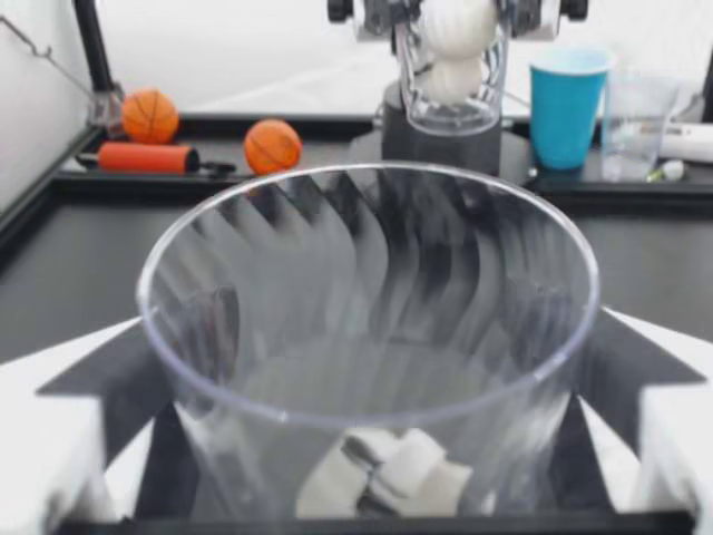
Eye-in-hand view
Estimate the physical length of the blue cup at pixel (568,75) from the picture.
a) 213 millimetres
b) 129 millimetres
b
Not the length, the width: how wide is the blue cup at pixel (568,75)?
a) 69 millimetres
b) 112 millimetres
a
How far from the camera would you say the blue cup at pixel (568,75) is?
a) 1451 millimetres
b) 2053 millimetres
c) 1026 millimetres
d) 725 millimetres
d
